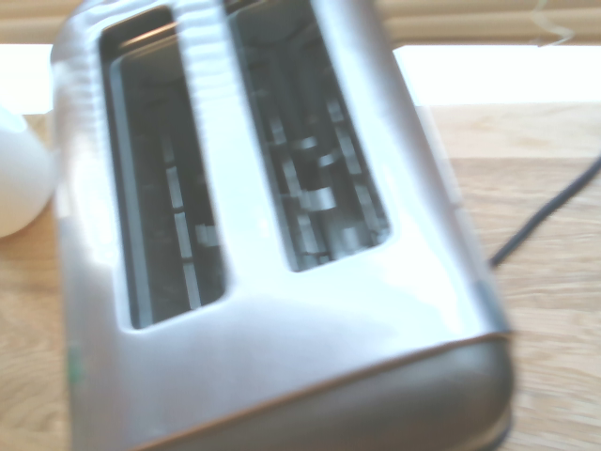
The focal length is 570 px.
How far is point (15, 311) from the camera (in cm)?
42.5
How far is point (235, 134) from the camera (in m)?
0.211
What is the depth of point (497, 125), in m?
0.398
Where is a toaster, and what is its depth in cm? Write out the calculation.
Position in the image: (263, 236)
Edge pixels: (59, 225), (465, 225)
Size in pixels = 465 - 59 = 406 px
Real size ≈ 14.9 cm
Depth = focal length * real size / size in pixels = 570 * 14.9 / 406 = 20.9 cm
